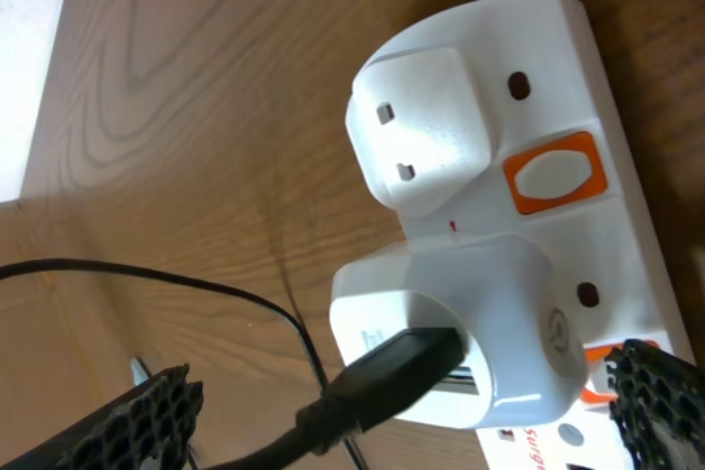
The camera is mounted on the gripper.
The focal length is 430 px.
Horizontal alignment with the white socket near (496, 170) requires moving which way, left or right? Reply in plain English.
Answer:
right
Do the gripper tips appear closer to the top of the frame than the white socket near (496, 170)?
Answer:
No.
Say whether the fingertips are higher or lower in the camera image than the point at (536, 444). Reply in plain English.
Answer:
The fingertips are higher in the camera image.
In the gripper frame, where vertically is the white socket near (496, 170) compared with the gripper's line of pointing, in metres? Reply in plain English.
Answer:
Jog 0.041 m up.
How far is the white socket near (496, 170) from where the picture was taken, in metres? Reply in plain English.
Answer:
About 0.109 m from the camera.
